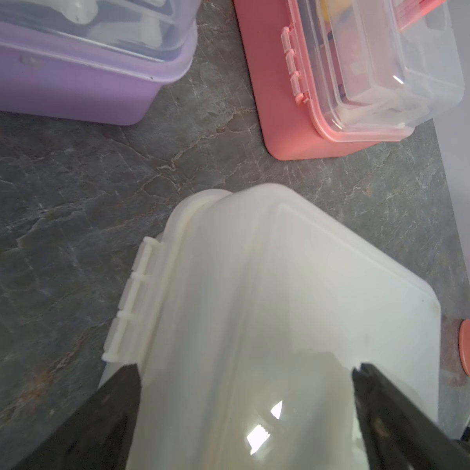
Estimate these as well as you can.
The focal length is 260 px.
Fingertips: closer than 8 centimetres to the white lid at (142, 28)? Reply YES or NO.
NO
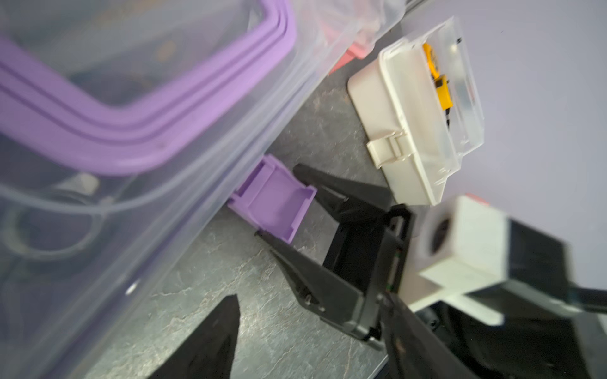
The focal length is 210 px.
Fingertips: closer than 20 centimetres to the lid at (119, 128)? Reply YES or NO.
YES
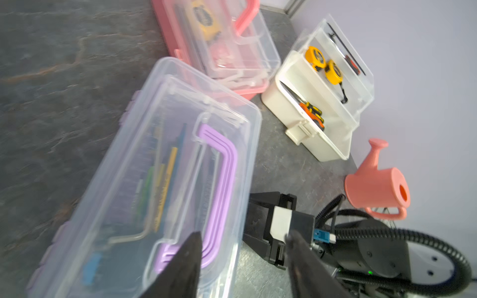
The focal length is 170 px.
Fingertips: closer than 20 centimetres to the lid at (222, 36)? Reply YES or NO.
NO
